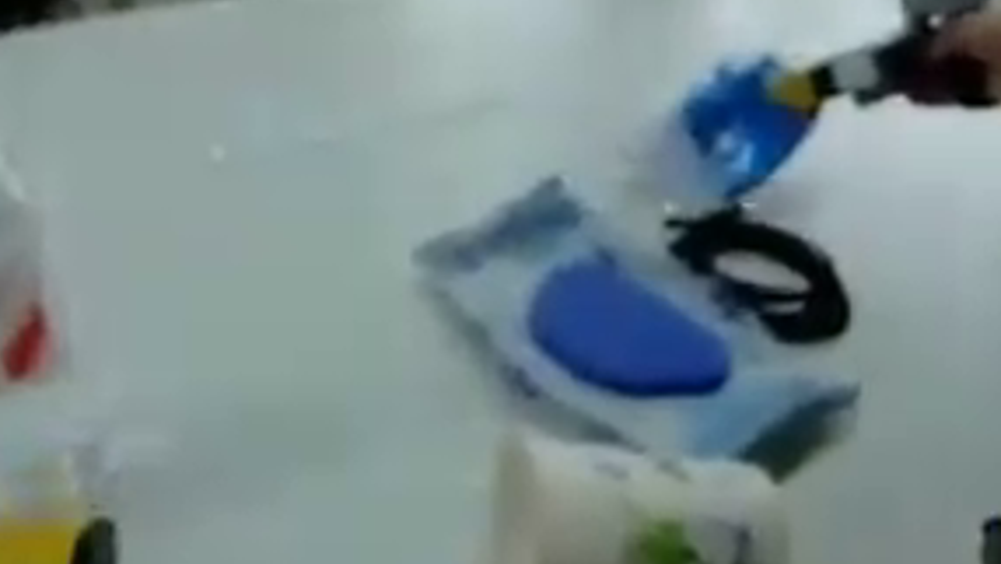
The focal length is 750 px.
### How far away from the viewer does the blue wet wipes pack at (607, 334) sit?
Its depth is about 340 mm.

